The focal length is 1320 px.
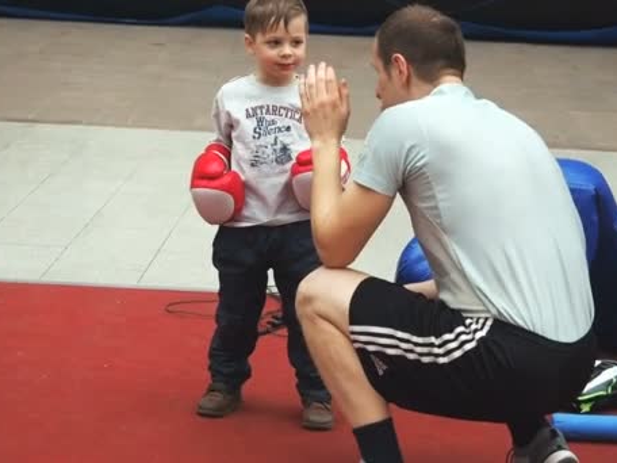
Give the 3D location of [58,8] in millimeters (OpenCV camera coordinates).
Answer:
(-2100, -1873, 11119)

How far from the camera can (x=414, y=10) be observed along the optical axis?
3.21m

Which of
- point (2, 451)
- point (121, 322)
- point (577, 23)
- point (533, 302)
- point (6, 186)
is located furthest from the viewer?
point (577, 23)

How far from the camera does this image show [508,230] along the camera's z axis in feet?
9.96

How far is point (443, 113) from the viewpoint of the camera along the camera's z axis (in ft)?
10.0

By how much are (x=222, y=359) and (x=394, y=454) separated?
0.88 meters

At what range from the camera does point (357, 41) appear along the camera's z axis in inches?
422

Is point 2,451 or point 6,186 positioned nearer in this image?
point 2,451

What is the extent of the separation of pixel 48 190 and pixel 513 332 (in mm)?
3659

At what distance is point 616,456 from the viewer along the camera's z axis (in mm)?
3741

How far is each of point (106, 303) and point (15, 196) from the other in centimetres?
152

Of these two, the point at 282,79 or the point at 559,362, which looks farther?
the point at 282,79

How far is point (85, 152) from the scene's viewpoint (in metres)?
7.00

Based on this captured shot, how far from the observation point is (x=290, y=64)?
375 cm

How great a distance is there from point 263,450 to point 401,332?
75cm

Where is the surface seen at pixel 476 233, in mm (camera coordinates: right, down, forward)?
(388, 5, 3045)

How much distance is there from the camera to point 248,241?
151 inches

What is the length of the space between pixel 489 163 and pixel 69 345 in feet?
6.23

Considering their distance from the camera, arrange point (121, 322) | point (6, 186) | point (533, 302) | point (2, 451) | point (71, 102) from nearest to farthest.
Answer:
point (533, 302)
point (2, 451)
point (121, 322)
point (6, 186)
point (71, 102)

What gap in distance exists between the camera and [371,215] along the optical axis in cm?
313

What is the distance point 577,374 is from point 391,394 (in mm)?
448

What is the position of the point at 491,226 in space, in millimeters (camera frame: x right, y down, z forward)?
(421, -11, 3035)

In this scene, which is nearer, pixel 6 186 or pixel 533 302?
pixel 533 302
